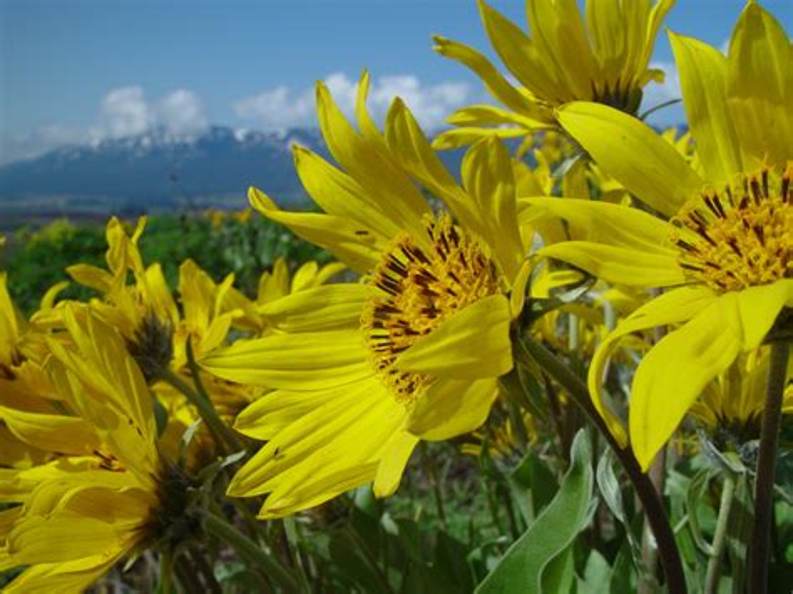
Input: Which is nearer to us in this shot, the green leaf @ (616, 499) or the yellow petal @ (680, 375)?
A: the green leaf
B: the yellow petal
Output: B
